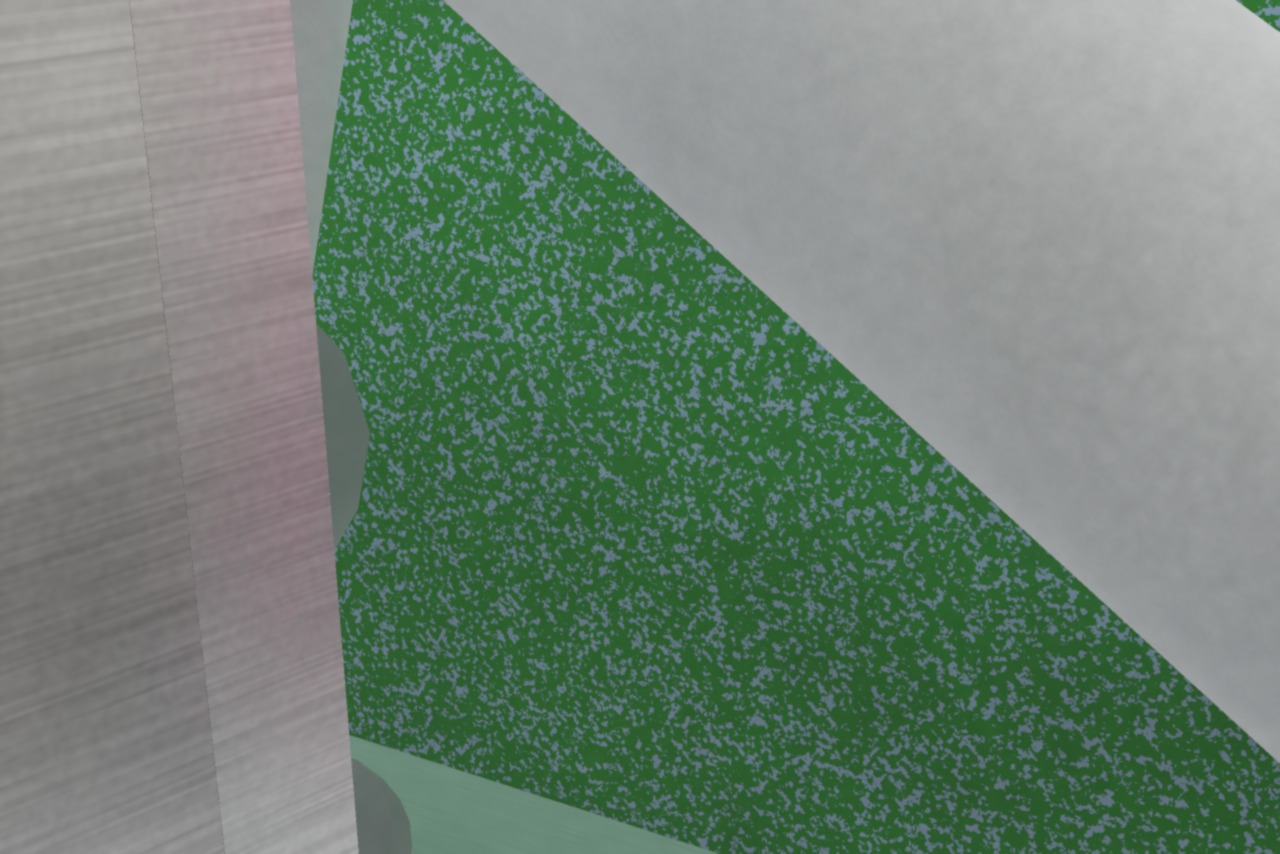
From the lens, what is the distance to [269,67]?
0.127 m

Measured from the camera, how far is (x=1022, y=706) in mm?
564

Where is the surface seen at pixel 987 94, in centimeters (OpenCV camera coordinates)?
(3.8, -3.6, 19.9)

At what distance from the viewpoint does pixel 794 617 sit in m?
0.597

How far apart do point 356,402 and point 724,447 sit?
0.715 ft

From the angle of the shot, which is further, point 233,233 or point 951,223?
point 951,223

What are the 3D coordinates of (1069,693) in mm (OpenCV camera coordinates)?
(131, 81, 554)

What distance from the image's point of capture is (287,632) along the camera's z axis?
0.462ft

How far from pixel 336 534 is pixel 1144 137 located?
228 millimetres

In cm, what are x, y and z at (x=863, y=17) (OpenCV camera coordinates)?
(2.5, -4.6, 20.5)

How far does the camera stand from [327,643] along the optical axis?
14.4 centimetres

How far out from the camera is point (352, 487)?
388mm

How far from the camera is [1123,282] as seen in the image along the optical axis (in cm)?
19.1

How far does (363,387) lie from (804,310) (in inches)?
17.80

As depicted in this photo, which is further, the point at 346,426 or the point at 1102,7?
the point at 346,426

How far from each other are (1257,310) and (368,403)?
50.4 centimetres

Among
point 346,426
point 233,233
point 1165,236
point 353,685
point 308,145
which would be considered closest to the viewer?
point 233,233

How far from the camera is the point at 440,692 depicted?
0.692 metres

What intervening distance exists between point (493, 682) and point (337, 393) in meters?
0.314

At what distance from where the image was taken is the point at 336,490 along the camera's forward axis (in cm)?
36.9

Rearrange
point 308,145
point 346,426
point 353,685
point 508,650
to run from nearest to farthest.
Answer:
1. point 308,145
2. point 346,426
3. point 508,650
4. point 353,685

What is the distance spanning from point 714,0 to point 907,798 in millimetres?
428

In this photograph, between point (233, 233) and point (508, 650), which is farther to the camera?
point (508, 650)
